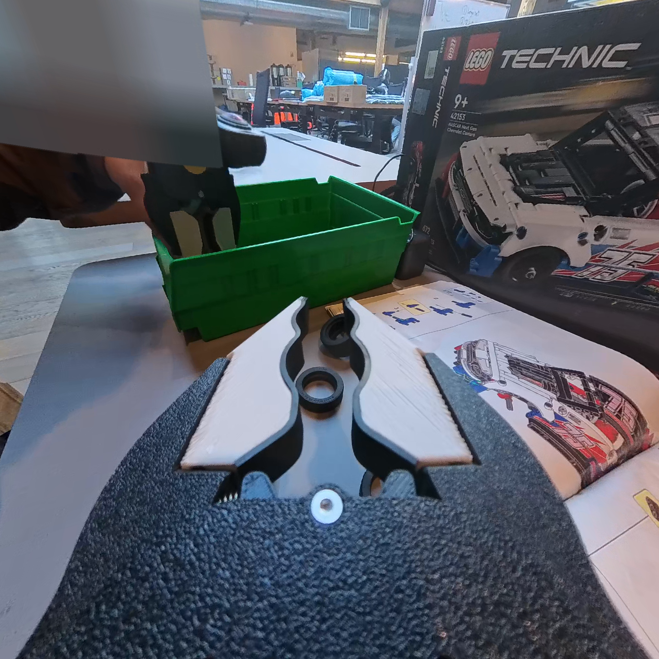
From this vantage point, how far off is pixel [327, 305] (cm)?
It's about 36.0 cm away.

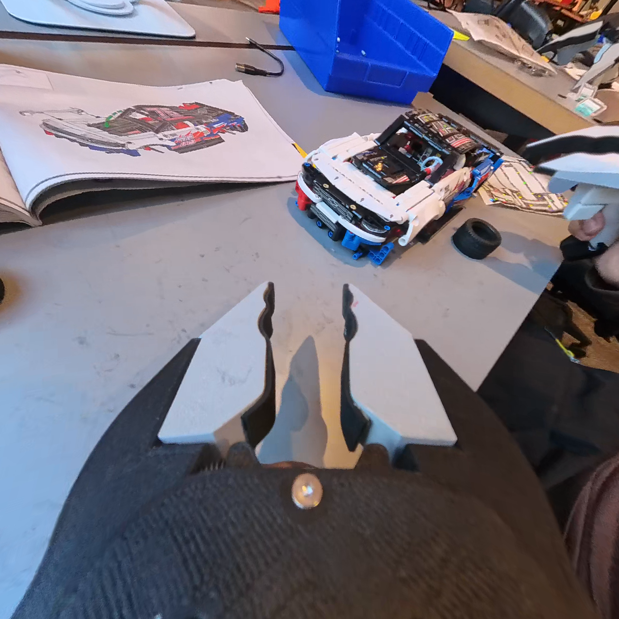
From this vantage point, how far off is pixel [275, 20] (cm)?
It's about 56.1 cm away.

